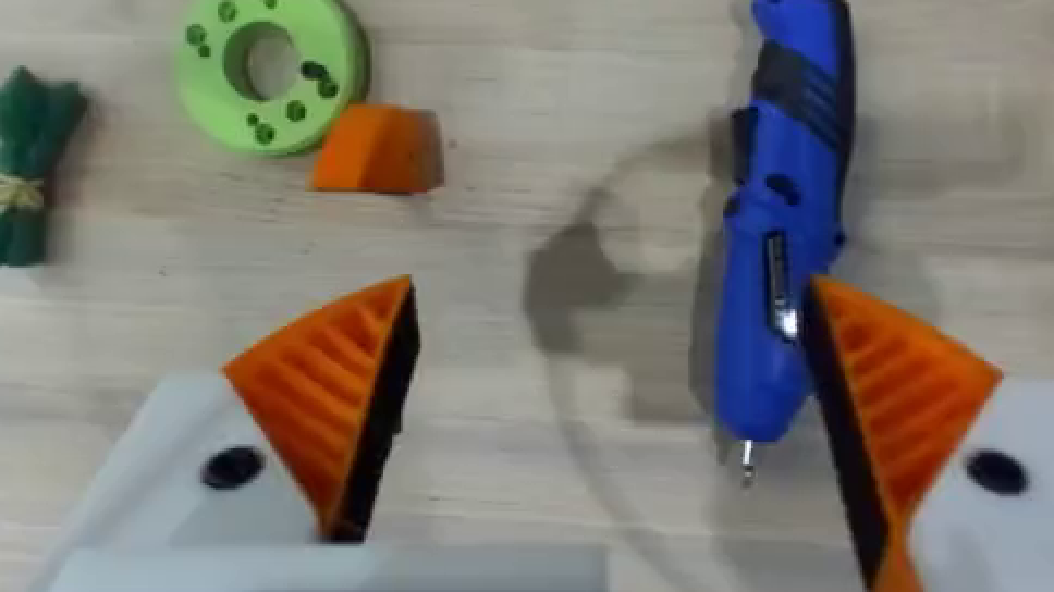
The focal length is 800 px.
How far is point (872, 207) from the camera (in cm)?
38.3
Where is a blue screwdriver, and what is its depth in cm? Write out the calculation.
Location: (780, 225)
Opposite edges: (724, 228), (844, 239)
Span in pixels = sqrt((844 - 724)^2 + (239 - 228)^2) = 121 px
True span: about 5.4 cm
Depth = focal length * true span / span in pixels = 800 * 5.4 / 121 = 35.7 cm
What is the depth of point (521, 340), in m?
0.400
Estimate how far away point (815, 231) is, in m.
0.348
